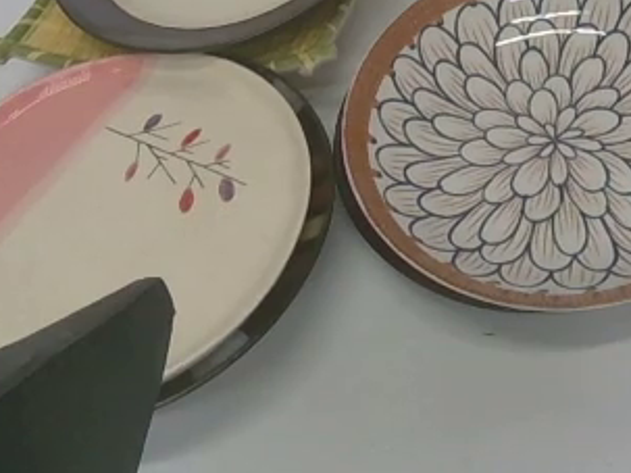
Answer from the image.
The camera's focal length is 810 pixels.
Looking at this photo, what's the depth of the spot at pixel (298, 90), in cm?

That's 41.9 centimetres.

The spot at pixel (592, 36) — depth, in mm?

Looks like 409 millimetres.

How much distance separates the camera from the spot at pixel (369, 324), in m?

Estimated at 0.393 metres.

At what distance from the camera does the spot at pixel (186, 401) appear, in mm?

399 millimetres, roughly.

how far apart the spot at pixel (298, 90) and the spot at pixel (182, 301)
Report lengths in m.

0.127 metres

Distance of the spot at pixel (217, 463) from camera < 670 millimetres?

Yes.

